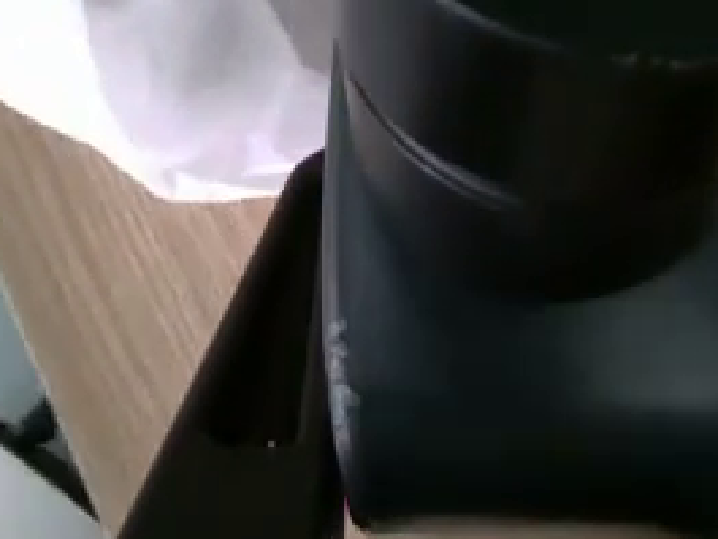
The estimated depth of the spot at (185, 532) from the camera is 3 inches.
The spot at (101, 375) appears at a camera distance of 14 inches.
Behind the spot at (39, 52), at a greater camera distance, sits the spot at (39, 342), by 2 inches.
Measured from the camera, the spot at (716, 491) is 3 inches away.
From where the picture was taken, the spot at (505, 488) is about 3 inches away.
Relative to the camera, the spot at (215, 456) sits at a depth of 3 inches.
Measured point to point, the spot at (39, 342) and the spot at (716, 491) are 13 inches apart.
